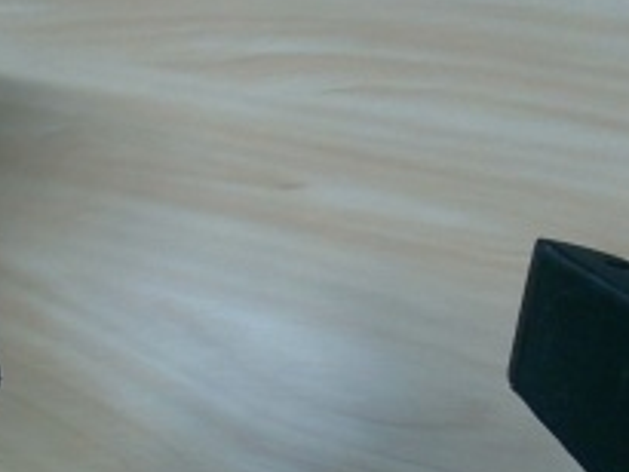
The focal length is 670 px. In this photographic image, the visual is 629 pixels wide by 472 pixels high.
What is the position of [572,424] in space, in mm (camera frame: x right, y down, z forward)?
(30, 23, 88)

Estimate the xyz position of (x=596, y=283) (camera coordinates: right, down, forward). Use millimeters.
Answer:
(32, 5, 84)

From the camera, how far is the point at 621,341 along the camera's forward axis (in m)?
0.080

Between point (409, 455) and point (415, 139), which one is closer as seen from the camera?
point (409, 455)

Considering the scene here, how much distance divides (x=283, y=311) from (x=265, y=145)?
71 mm

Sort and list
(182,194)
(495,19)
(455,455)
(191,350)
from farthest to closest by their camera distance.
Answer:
(495,19) > (182,194) > (191,350) > (455,455)

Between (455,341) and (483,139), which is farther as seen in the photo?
(483,139)

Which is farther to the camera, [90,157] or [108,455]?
[90,157]

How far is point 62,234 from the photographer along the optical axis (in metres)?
0.231

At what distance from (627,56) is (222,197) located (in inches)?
5.89

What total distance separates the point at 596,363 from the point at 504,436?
0.104 meters

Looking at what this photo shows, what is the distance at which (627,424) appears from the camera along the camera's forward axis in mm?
80

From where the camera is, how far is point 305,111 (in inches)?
10.11

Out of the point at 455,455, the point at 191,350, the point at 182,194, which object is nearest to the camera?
the point at 455,455

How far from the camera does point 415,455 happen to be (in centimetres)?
17.8

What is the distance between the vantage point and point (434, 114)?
0.818ft

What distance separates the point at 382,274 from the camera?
21.1cm

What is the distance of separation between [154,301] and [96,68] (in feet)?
0.430

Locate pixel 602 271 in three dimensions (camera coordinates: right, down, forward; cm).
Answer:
(3.3, 0.4, 8.5)

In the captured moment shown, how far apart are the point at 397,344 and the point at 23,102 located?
0.194 meters

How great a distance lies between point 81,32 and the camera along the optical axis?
305mm

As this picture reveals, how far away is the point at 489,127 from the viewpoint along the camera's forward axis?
0.244 meters
